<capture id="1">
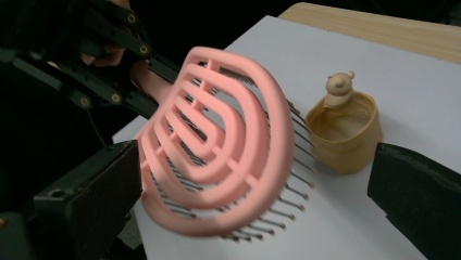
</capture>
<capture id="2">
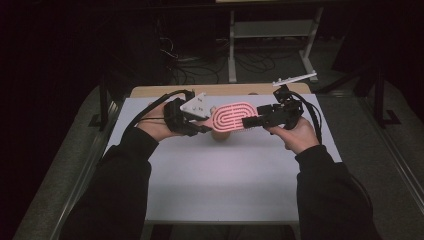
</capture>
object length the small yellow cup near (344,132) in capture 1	11.8 cm
